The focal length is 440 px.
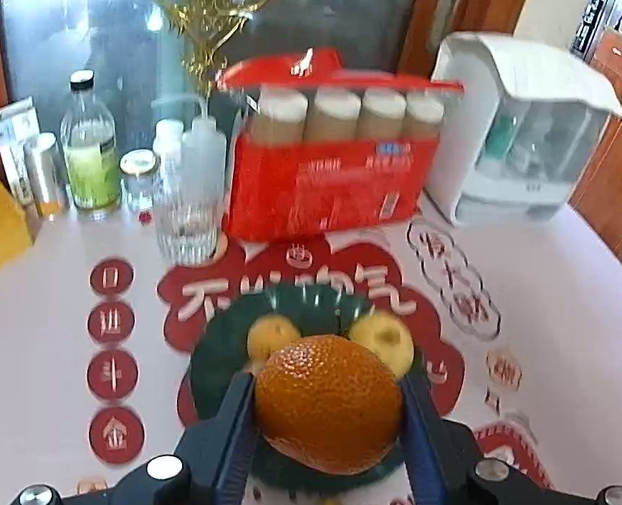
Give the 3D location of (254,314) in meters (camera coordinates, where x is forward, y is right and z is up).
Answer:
(0.463, -0.061, -0.065)

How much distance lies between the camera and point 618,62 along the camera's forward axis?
1.647 meters

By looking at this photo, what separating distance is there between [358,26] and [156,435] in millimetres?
600

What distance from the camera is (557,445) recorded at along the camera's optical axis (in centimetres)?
41.5

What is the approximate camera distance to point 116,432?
0.361 metres

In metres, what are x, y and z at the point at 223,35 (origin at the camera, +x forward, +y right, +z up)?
(0.557, -0.122, 0.305)

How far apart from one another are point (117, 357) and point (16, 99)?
41.1cm

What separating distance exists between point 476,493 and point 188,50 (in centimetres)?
62.6

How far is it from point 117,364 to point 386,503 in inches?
11.73

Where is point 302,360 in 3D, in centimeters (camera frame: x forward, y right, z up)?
(10.3, -0.2, -2.6)

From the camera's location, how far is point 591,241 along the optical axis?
73.3cm

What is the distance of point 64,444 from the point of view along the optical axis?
0.339 m

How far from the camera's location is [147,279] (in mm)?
500

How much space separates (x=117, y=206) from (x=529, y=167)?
1.986 ft

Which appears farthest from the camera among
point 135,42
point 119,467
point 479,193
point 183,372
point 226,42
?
point 479,193

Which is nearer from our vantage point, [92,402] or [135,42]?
[92,402]

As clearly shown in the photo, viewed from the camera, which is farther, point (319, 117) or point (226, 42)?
point (226, 42)

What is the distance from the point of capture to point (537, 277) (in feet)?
2.035

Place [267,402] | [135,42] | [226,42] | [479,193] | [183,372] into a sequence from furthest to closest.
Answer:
[479,193]
[226,42]
[135,42]
[183,372]
[267,402]

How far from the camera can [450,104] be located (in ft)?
1.889

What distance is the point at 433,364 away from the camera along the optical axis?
0.478m

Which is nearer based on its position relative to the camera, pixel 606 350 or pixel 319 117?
pixel 319 117

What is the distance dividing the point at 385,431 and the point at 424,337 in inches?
16.74
